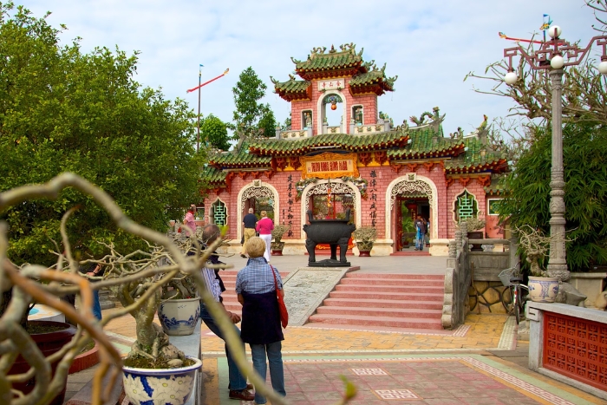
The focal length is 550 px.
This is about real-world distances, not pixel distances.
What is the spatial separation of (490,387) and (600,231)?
5.27 m

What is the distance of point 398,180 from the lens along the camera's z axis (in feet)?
60.3

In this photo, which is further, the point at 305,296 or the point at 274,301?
the point at 305,296

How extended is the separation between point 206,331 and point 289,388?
346 cm

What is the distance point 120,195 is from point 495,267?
7.95 meters

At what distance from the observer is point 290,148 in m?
18.8

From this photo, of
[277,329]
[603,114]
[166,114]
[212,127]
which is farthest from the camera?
[212,127]

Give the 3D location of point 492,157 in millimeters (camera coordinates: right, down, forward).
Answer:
(5856, -1400, 17172)

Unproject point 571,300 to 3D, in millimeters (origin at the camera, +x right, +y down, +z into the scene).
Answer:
(3806, 1390, 7844)

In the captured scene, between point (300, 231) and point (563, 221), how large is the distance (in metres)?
12.2

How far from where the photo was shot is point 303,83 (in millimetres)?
19688

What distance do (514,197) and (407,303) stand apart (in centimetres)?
286

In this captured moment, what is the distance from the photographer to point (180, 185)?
595 centimetres

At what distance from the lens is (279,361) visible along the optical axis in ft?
15.4

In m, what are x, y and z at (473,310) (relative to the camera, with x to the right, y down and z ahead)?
(3.29, 2.07, 10.67)

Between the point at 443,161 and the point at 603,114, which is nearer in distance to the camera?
the point at 603,114

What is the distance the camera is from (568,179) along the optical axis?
966 centimetres

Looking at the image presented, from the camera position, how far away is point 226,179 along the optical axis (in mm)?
20234

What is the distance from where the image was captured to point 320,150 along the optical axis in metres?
18.9

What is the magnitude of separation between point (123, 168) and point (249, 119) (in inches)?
1013

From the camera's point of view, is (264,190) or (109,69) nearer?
(109,69)

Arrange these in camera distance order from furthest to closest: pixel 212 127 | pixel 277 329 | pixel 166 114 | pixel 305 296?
pixel 212 127, pixel 305 296, pixel 166 114, pixel 277 329

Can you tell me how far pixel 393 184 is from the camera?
1842 cm
